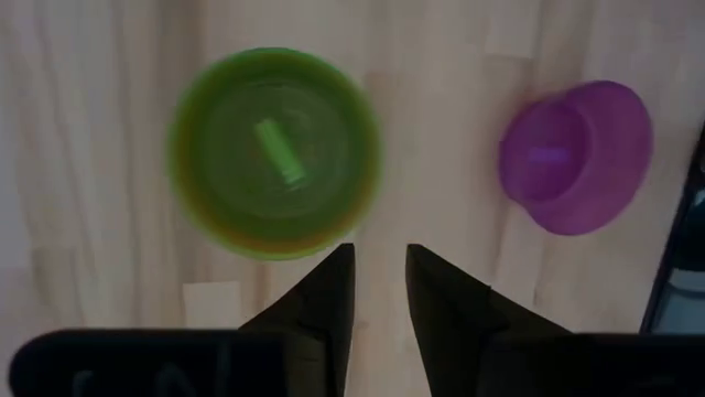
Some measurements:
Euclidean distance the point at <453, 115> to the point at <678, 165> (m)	0.25
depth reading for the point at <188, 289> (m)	0.27
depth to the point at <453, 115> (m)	0.27
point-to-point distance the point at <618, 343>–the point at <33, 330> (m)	0.35
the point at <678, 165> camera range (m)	0.34
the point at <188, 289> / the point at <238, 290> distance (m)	0.04
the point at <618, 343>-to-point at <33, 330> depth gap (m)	0.22
